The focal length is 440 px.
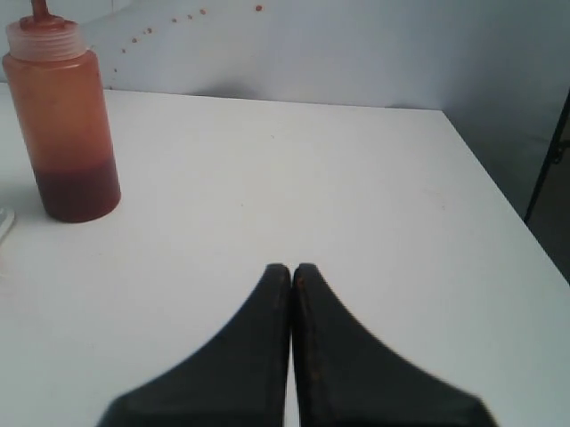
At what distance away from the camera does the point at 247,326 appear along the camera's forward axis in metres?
0.083

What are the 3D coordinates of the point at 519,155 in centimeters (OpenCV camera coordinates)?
(40.2, -6.9, 75.5)

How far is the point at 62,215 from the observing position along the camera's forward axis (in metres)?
0.408

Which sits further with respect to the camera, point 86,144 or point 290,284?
point 86,144

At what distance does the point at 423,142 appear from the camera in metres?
0.618

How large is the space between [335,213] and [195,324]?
7.62 inches

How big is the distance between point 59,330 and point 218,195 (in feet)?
0.671

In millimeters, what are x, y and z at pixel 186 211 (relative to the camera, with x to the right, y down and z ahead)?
(-98, 16, 442)

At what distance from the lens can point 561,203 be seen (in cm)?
76.1

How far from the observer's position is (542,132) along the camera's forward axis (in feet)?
2.397

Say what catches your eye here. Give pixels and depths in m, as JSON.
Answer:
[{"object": "bottle", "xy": [67, 116], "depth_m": 0.354}]

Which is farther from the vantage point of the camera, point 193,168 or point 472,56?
point 472,56

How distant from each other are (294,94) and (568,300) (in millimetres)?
469

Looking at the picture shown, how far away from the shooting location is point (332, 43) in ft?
2.156

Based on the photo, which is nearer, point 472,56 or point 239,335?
point 239,335

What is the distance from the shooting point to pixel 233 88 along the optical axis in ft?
2.290

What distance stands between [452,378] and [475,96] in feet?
1.710

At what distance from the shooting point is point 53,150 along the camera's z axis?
1.204ft
